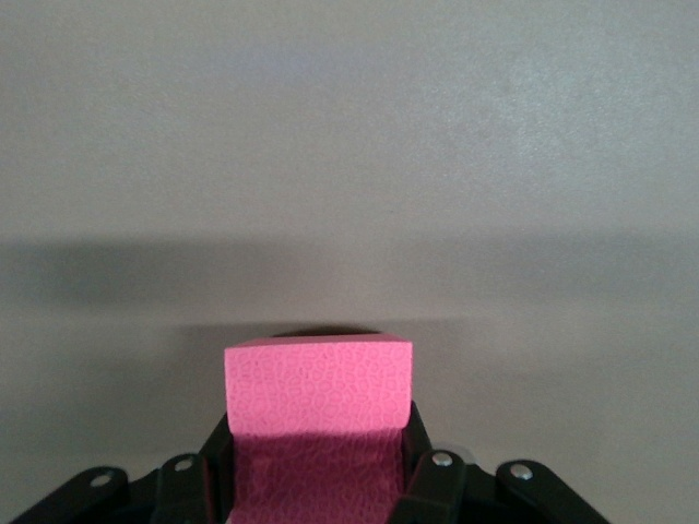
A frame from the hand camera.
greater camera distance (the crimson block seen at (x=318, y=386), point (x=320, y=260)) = Point (x=320, y=260)
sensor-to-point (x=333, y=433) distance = 13 centimeters
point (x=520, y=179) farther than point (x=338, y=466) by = 6 centimeters
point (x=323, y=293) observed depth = 20 centimeters
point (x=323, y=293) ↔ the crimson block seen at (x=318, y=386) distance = 7 centimeters
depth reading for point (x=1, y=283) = 19 centimeters
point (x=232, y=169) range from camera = 18 centimeters
